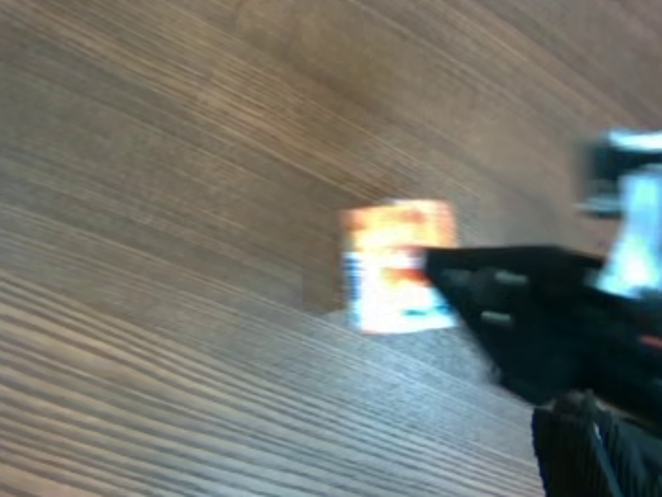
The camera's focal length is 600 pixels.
As far as I can tell, point x=108, y=418 is 32.5 cm from the camera.
From the lens, point x=612, y=440 is about 8.5 cm away.
For point x=622, y=334 versus point x=225, y=127, the deeper object is point x=225, y=127.
Taking depth into account, point x=496, y=356 and point x=108, y=418 are 20.7 cm apart.
